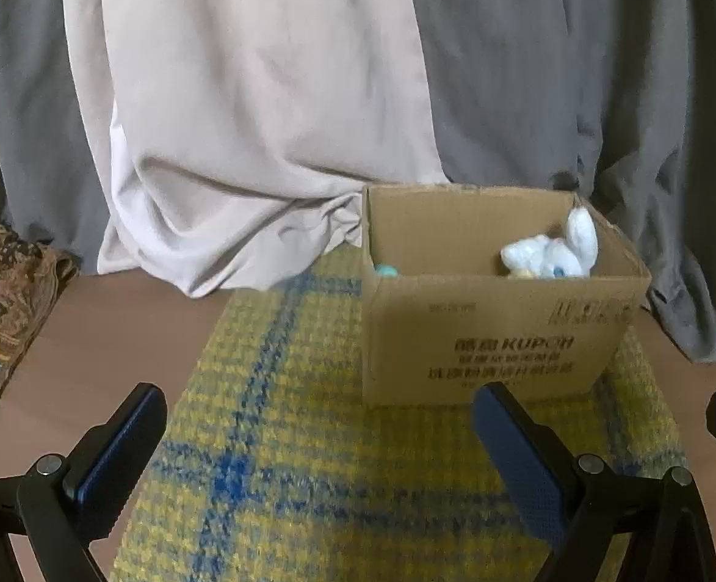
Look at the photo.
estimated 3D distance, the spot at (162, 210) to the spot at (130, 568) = 0.383 meters.
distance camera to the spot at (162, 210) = 0.398 meters.
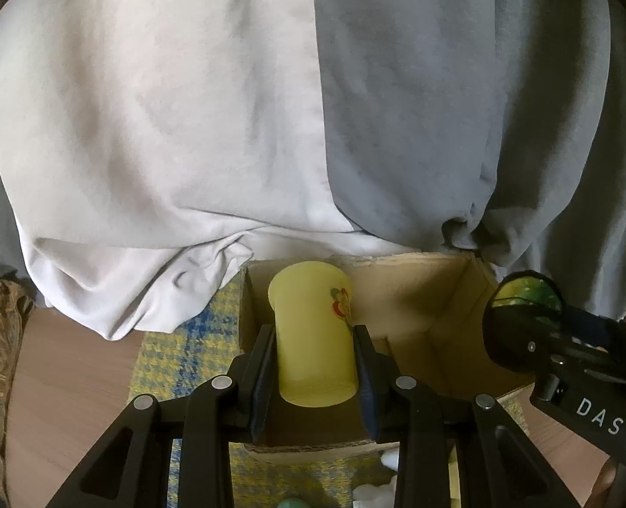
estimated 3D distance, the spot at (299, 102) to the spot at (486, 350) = 0.298 meters.
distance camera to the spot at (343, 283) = 0.120 meters.
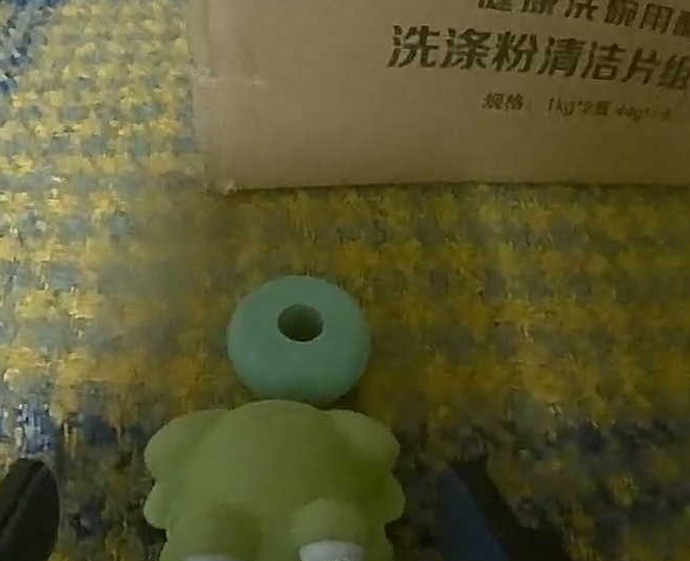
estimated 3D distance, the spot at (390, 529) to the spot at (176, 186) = 0.126 meters.
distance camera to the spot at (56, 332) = 0.160 meters.
